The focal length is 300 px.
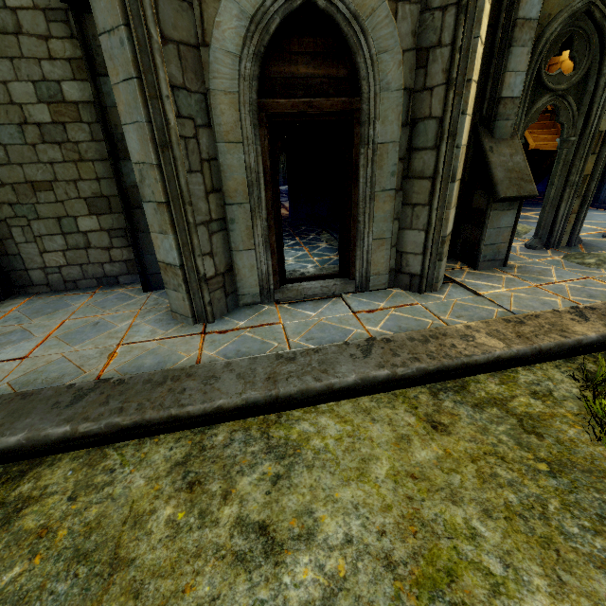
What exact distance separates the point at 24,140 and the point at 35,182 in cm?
65

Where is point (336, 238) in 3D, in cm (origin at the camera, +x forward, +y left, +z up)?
(826, -92, 177)

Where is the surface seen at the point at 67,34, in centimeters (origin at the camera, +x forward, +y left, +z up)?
(470, 365, 417)

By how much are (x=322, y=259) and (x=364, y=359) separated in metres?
4.00

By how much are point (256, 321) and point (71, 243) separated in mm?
4141

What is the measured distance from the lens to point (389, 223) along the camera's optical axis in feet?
15.8

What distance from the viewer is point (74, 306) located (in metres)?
5.28

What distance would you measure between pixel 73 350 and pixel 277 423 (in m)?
3.01

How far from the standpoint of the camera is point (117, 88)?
3314 millimetres

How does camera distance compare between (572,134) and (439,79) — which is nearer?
(439,79)

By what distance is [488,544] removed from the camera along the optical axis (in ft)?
5.83

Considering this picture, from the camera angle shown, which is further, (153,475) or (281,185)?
(281,185)

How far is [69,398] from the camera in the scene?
2.99 m

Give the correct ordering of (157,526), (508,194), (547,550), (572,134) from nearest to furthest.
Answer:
1. (547,550)
2. (157,526)
3. (508,194)
4. (572,134)

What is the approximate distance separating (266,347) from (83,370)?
2142 mm

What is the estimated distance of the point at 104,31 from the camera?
309 cm

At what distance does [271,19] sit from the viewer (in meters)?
3.51

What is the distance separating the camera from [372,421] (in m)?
2.87

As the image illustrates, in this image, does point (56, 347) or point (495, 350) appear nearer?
point (495, 350)

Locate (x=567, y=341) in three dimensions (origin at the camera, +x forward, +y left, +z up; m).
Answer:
(3.50, -3.06, -0.44)

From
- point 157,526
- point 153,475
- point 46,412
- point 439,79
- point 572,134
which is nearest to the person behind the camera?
point 157,526

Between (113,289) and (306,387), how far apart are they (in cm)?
487

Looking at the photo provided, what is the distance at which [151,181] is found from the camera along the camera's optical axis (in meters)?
3.63
